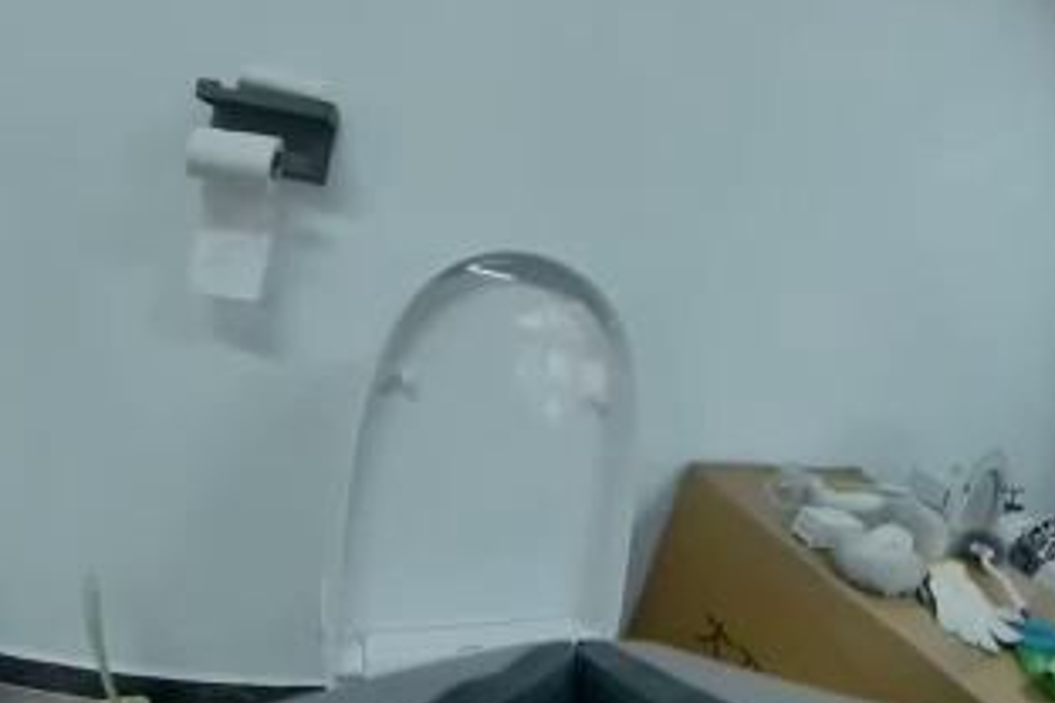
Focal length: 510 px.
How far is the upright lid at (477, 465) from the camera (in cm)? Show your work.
Real size ≈ 34.5 cm
Opposite edges: (356, 459), (627, 473)
Apparent size = sqrt((627 - 356)^2 + (473 - 459)^2) = 271 px
Depth = focal length * real size / apparent size = 510 * 34.5 / 271 = 64.9 cm
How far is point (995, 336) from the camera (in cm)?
126.8
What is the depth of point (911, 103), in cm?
90.2
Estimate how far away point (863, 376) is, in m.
1.089
